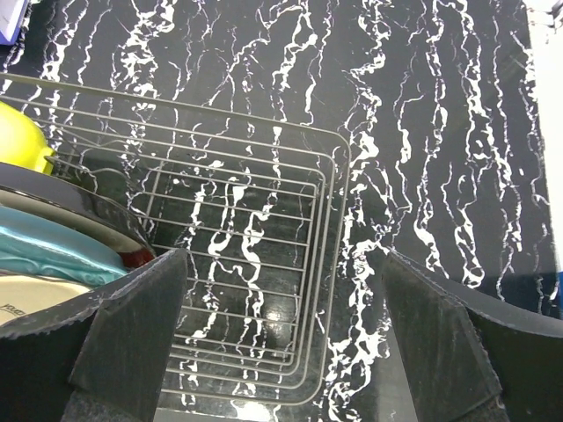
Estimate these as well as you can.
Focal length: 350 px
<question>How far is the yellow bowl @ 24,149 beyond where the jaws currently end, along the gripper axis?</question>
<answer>18.2 centimeters</answer>
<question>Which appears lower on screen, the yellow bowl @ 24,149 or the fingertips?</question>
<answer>the fingertips</answer>
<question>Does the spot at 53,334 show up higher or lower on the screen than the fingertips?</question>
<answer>lower</answer>
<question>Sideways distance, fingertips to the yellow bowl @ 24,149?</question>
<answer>25.1 centimeters to the left</answer>
